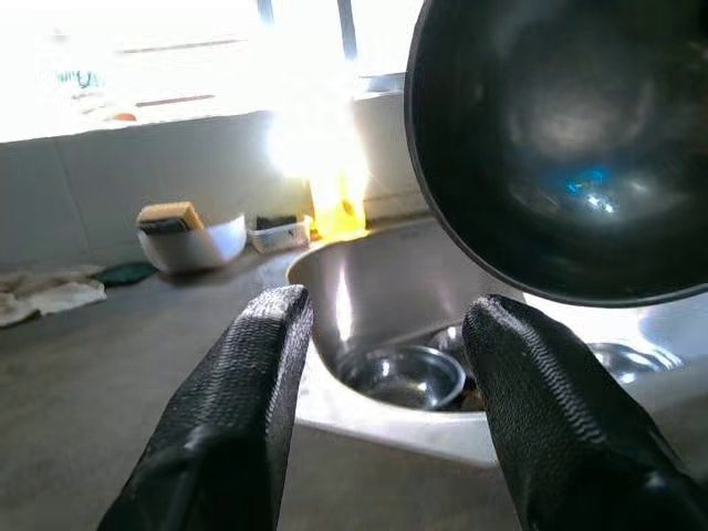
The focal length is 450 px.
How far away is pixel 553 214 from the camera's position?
194mm

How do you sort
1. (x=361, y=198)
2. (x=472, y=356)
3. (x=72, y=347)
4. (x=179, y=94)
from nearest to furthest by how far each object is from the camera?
(x=472, y=356)
(x=72, y=347)
(x=361, y=198)
(x=179, y=94)

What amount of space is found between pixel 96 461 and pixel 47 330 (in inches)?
10.76

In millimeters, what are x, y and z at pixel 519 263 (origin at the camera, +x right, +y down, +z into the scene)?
(63, 0, 179)

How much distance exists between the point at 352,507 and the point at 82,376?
0.841 feet

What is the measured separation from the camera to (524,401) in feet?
0.239

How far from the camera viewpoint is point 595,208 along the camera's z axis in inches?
7.57

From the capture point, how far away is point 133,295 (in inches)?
20.27

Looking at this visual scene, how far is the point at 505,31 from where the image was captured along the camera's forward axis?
7.34 inches

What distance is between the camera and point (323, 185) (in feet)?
2.105

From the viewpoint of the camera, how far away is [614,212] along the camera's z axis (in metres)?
0.190

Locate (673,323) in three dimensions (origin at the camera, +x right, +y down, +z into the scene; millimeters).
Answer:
(390, 76, 558)

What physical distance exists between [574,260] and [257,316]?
0.150m

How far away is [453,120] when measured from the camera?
19.3 centimetres

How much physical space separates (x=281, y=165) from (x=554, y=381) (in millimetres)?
646

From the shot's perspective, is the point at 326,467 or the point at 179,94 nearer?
the point at 326,467

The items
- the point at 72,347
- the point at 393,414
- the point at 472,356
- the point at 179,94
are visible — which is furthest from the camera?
the point at 179,94

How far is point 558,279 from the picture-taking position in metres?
0.176

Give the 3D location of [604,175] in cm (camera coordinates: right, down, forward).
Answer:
(10.6, -3.8, 19.4)

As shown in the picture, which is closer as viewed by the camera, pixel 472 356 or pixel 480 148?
pixel 472 356

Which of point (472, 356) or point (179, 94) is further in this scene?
point (179, 94)

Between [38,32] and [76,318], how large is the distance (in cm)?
61.3

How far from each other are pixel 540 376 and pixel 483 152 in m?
0.147
